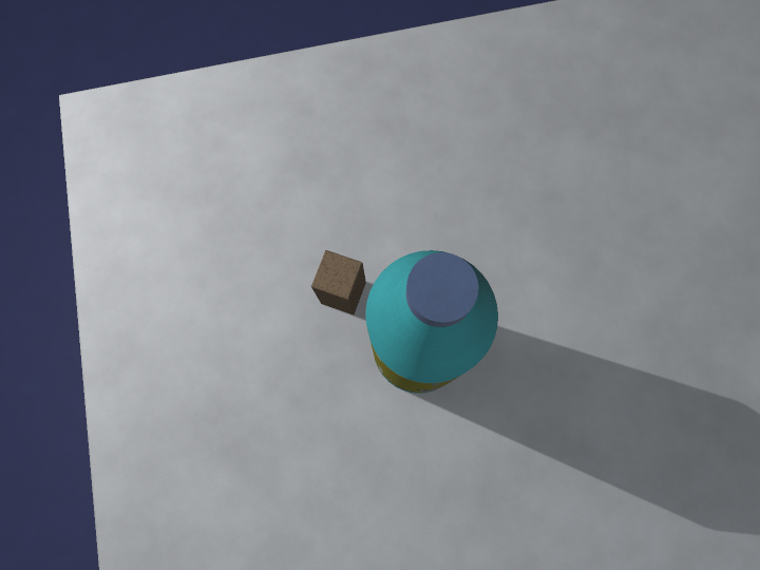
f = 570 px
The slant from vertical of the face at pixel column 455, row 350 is 28°.
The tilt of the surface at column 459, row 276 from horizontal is 0°.
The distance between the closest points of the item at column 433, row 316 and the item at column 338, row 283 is 2cm.
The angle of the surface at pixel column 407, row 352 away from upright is 28°.
